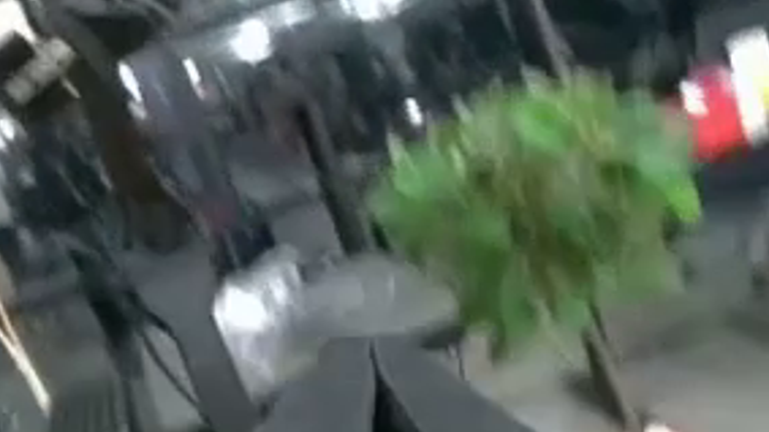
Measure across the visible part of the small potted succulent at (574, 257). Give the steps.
True size ~ 19.0 cm
Edges: (496, 353), (681, 129)
Size in the image = sqrt((681 - 496)**2 + (353 - 129)**2) = 291 px
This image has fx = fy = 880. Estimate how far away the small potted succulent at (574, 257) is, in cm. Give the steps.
Depth = focal length * true size / size in the image = 880 * 19.0 / 291 = 57.5 cm
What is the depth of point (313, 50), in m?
3.997
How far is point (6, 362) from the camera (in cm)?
388.1
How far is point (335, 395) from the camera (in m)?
0.086
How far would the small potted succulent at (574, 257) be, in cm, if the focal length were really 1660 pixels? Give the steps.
Depth = focal length * true size / size in the image = 1660 * 19.0 / 291 = 108.4 cm
